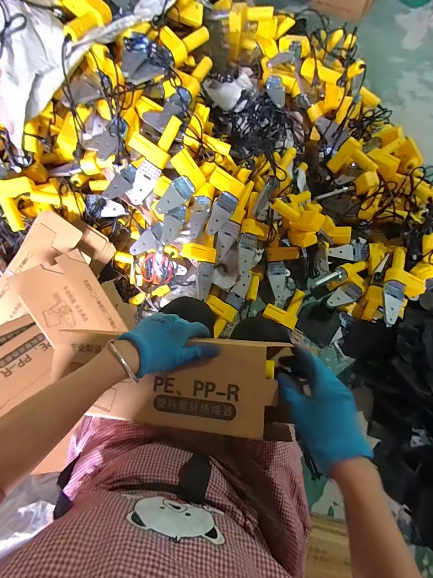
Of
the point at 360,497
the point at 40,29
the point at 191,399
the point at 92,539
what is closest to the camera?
the point at 92,539

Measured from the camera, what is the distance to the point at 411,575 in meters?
0.25

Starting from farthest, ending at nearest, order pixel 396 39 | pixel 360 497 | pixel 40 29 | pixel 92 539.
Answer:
pixel 396 39 > pixel 40 29 > pixel 360 497 > pixel 92 539

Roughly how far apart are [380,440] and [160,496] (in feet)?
2.53

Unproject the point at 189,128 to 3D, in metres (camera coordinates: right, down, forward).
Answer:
(-0.082, -0.493, 0.791)

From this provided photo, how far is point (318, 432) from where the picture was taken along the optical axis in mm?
309

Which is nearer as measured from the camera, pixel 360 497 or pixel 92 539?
pixel 92 539

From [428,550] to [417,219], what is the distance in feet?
3.17

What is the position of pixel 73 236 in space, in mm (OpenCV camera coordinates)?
(-440, -163, 792)

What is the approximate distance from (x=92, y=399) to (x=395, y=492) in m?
0.91

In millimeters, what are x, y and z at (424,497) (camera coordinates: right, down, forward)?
(556, 558, 687)

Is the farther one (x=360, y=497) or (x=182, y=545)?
(x=360, y=497)

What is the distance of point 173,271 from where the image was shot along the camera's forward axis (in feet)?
2.91

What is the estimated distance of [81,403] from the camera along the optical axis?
1.083ft

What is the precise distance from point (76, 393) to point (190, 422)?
0.16 metres

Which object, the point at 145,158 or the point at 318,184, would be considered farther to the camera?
the point at 318,184

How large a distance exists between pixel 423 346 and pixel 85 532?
34.73 inches

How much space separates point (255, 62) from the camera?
1019 mm

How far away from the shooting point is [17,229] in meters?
0.82

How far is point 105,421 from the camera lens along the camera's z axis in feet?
1.55

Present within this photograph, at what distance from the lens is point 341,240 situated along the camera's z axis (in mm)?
945

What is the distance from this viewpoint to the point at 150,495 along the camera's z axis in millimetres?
297

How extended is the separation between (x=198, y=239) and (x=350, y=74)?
739 mm
